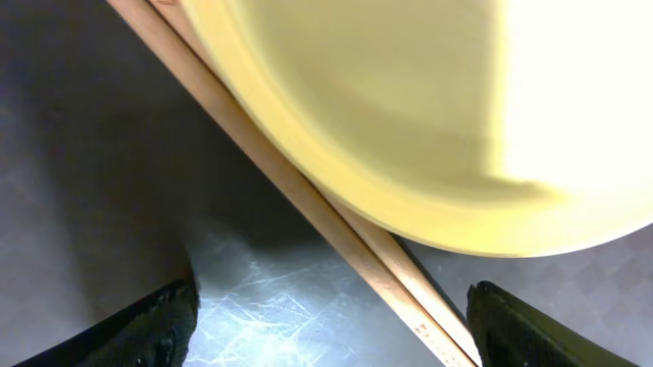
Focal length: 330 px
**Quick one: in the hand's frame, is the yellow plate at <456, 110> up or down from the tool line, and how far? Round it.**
2 in up

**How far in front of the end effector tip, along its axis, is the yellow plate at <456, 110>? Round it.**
1 in

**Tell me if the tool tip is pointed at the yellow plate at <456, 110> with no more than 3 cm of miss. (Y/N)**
N

